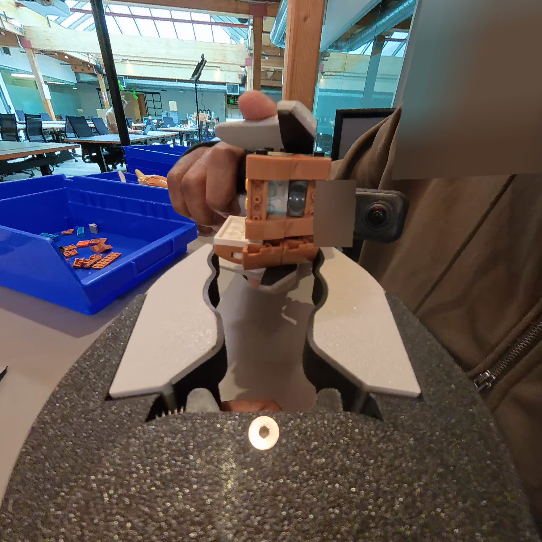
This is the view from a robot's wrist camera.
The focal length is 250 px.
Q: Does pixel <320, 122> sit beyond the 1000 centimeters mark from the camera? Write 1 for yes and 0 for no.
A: 0
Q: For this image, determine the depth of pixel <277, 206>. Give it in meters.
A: roughly 0.103 meters
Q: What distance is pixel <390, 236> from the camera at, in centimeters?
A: roughly 21.5 centimeters
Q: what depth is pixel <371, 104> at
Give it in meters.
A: roughly 4.012 meters
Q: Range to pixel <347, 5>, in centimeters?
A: roughly 348.0 centimeters
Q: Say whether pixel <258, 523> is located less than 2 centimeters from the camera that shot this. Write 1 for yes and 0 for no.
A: 0
